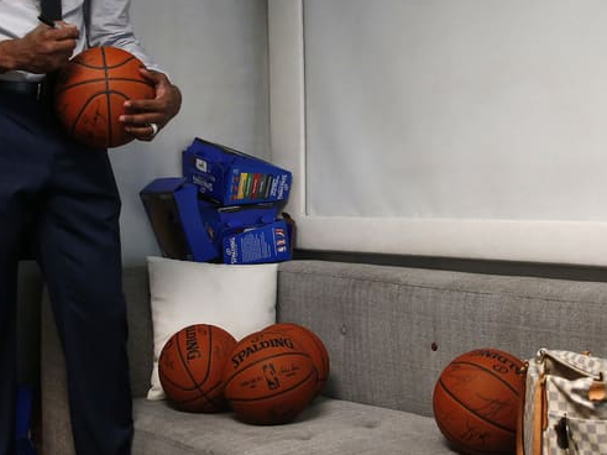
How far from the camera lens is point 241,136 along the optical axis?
3.90m

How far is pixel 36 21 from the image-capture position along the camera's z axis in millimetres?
2623

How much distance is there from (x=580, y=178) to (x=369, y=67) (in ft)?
3.23

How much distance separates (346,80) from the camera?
11.6 feet

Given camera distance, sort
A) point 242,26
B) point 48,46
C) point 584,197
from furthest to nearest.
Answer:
1. point 242,26
2. point 584,197
3. point 48,46

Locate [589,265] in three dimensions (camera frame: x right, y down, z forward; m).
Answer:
(0.82, 0.11, 2.75)

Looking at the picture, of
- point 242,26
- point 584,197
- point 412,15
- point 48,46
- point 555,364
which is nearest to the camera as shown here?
point 555,364

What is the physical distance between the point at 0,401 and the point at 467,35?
1826 millimetres

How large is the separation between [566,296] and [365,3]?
148 centimetres

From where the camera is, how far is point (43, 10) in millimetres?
2613

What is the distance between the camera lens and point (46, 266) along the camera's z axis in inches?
105

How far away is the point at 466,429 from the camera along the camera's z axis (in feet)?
7.36

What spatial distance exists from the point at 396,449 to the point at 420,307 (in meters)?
0.54

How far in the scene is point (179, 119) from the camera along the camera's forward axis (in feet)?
12.2

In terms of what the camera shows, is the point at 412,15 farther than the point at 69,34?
Yes

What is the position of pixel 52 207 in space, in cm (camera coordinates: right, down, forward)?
(-70, -6, 261)

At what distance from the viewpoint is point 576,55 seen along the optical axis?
278cm

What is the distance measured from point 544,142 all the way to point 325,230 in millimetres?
972

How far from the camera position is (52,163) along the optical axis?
8.34ft

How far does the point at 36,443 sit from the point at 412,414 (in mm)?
1161

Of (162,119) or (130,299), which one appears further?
(130,299)

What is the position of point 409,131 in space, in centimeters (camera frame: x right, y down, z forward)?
(37, -34, 331)

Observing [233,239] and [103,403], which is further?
[233,239]
